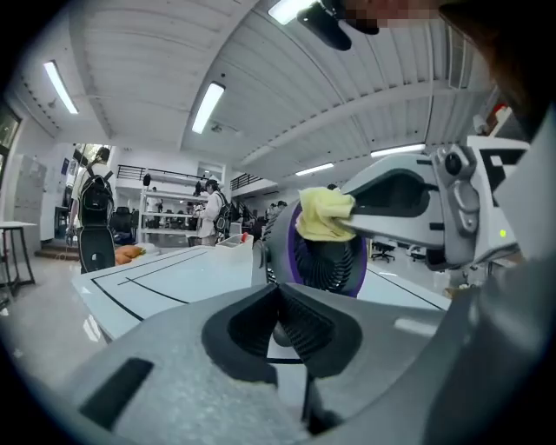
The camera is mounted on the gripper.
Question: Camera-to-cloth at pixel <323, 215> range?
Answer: 0.13 m.

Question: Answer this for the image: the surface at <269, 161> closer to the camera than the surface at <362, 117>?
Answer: No.

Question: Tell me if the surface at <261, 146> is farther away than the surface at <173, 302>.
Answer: Yes.

